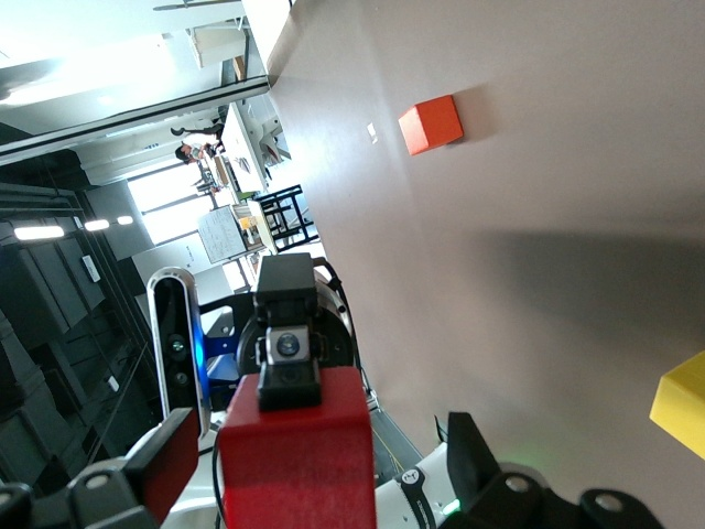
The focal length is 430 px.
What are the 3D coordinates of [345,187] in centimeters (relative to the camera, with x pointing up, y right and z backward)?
(17.0, -2.2, -92.3)

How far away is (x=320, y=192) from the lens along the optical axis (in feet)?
3.708

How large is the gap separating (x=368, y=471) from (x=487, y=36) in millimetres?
385

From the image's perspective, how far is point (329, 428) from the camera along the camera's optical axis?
0.528ft

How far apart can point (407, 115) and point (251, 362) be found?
0.326 metres

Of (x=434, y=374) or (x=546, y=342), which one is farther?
(x=434, y=374)

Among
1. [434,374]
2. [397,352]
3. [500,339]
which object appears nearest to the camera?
[500,339]

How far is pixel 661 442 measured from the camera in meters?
0.380

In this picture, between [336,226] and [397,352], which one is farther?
[336,226]

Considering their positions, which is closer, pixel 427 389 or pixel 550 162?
pixel 550 162

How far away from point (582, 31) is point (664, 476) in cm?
39.4

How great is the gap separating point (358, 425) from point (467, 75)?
1.279 ft

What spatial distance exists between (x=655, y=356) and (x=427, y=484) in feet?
1.981

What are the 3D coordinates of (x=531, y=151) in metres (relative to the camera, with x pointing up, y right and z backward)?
(0.106, 0.163, -0.393)

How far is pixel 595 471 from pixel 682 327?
25.1 cm

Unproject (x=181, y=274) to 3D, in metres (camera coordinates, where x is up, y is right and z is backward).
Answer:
(-0.006, -0.128, -0.313)

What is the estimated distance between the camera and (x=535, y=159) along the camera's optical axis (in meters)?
0.392

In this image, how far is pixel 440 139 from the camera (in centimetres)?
47.0

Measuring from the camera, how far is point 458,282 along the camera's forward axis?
617 mm

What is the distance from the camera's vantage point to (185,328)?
0.320m

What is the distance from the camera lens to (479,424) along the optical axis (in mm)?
735

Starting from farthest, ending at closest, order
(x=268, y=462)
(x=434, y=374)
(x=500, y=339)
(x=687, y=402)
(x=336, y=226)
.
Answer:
(x=336, y=226), (x=434, y=374), (x=500, y=339), (x=687, y=402), (x=268, y=462)

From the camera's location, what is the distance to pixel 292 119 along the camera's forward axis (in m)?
1.119
